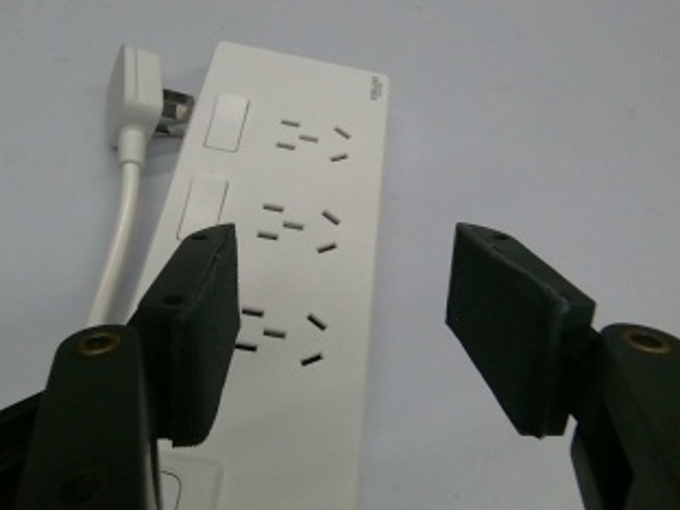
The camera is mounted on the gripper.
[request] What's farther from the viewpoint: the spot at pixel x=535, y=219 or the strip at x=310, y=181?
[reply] The spot at pixel x=535, y=219.
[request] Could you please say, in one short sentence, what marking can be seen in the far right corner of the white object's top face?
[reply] There is a small patch of dark printed text, too blurry to read.
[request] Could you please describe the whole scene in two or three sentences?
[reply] A white power strip lies on a plain, pale surface, with its cord and plug resting beside it on the left. Two dark gripper fingers reach in from the lower left and lower right, and the left one overlaps part of the strip in view.
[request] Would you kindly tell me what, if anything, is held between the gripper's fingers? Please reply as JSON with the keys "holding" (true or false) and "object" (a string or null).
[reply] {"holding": false, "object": null}
